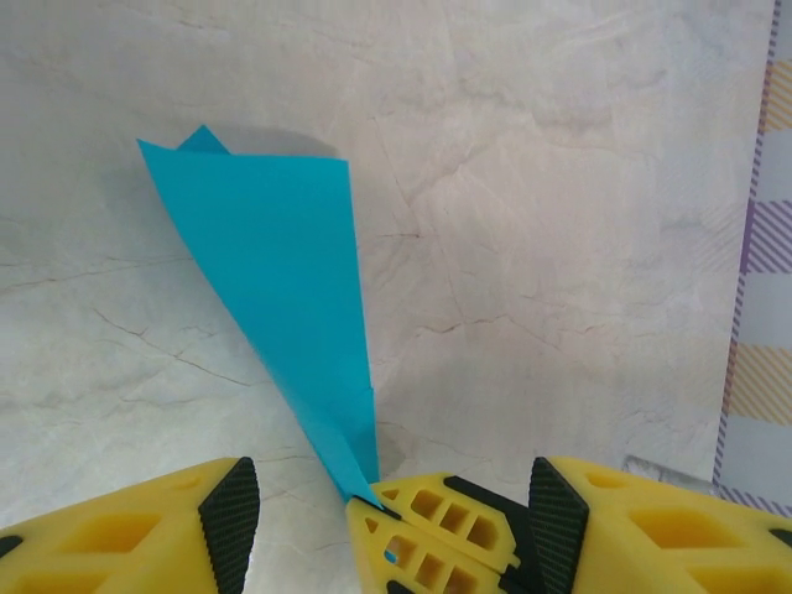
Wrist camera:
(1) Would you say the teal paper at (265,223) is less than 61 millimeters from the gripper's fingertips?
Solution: no
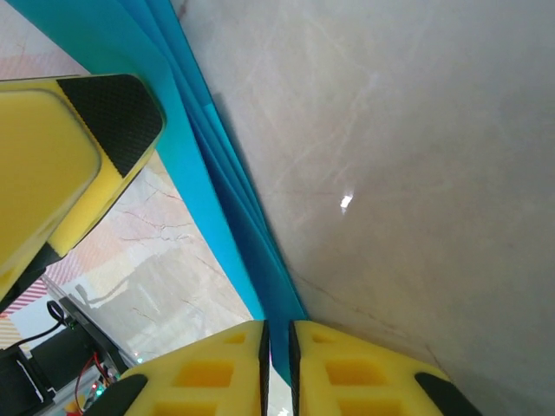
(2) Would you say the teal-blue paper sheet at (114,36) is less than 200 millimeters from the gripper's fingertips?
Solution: yes
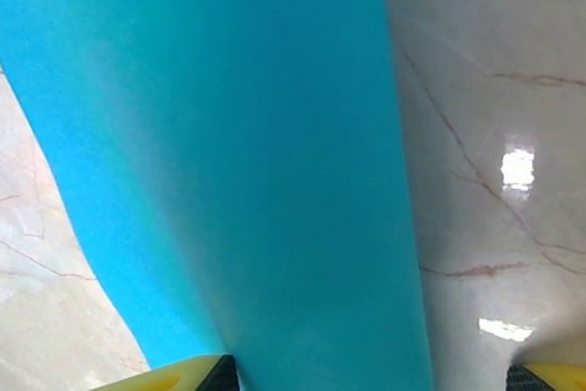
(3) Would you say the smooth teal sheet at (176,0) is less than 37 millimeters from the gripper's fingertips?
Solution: no
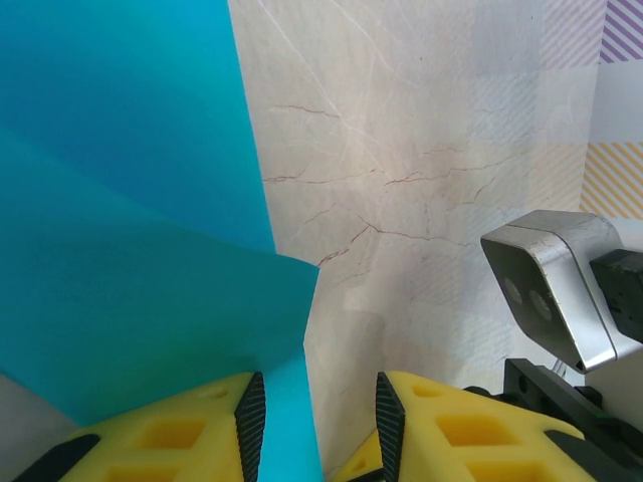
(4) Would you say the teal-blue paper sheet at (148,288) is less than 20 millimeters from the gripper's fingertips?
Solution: no
